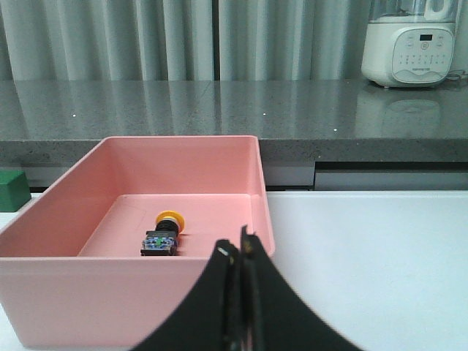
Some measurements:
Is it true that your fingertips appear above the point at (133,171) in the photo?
No.
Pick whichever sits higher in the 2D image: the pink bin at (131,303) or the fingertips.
The fingertips are higher in the 2D image.
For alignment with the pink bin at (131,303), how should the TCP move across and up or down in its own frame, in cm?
It's 8.7 centimeters to the left and 14.1 centimeters down.
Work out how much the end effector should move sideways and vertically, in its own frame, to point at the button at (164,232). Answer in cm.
In gripper coordinates, pointing the fingers straight at the button at (164,232) calls for a shift of 8.7 centimeters to the left and 15.6 centimeters down.
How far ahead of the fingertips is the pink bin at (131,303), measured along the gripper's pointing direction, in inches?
That'd be 5.6 inches.
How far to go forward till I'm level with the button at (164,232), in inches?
11.0 inches forward.
